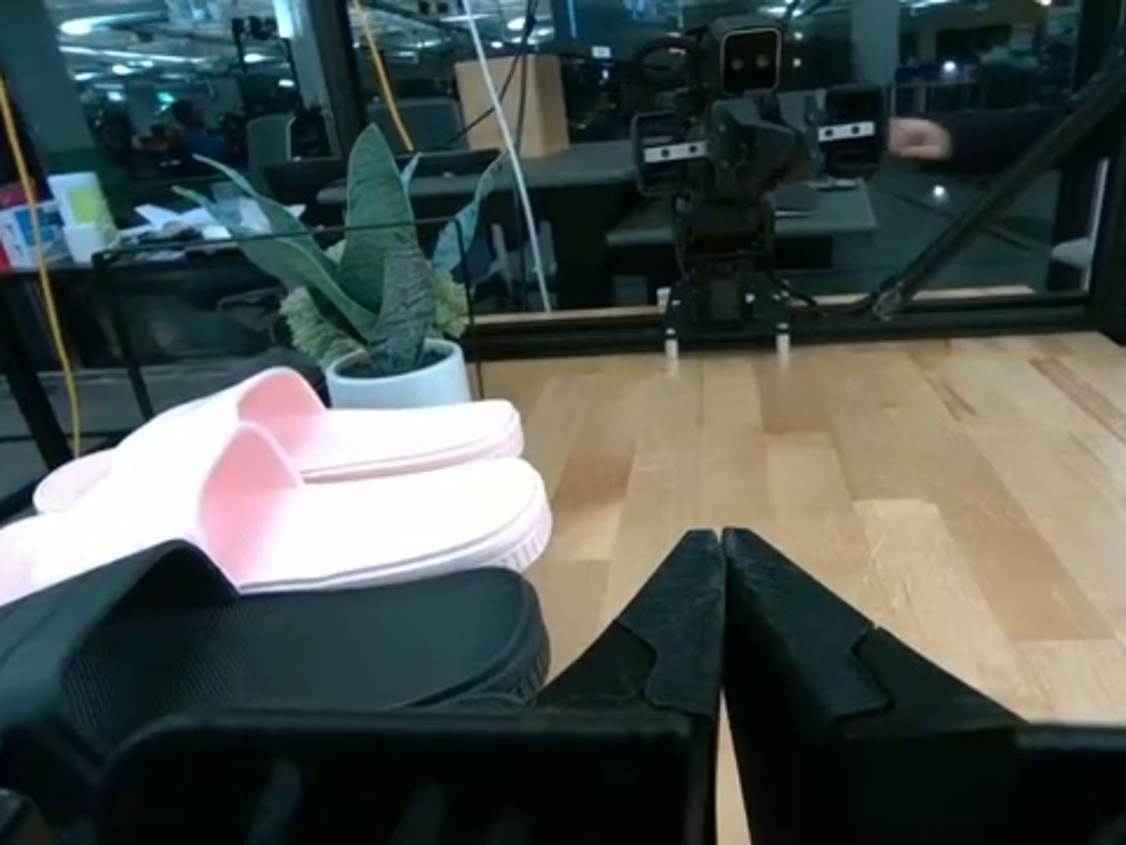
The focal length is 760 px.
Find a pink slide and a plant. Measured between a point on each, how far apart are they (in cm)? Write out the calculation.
Pink slide: at (296, 536), depth: about 33.4 cm
Plant: at (374, 296), depth: about 49.6 cm
Difference across the image: about 13.6 cm
Depth difference = 49.6 - 33.4 = 16.2 cm
Total distance = sqrt(difference across the image^2 + depth difference^2) = sqrt(13.6^2 + 16.2^2) = 21.2 cm
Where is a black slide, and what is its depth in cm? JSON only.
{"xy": [134, 646], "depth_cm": 25.2}
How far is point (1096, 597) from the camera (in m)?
0.366
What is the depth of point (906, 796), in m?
0.045
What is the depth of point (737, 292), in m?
0.743
